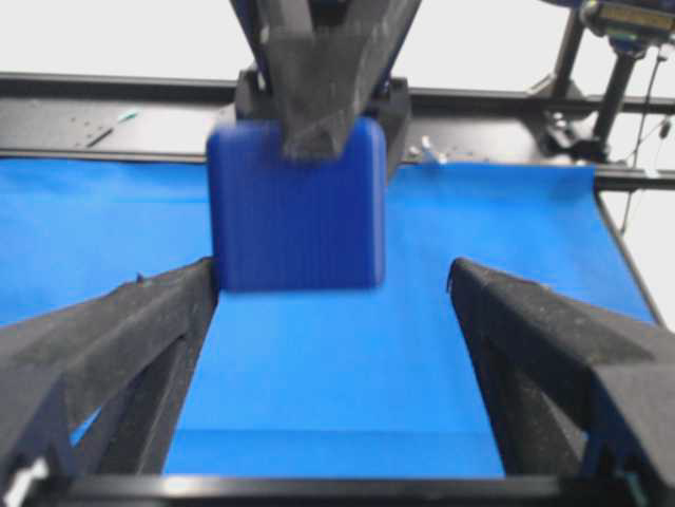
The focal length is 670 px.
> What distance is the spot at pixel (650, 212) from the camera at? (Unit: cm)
70.7 cm
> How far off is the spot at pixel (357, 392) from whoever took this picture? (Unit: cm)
50.5 cm
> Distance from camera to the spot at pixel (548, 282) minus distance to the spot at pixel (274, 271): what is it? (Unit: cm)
45.9 cm
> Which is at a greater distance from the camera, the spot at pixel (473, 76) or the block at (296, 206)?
the spot at pixel (473, 76)
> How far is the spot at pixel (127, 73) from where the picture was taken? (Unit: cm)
86.5 cm
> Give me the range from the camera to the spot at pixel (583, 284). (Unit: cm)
61.1 cm
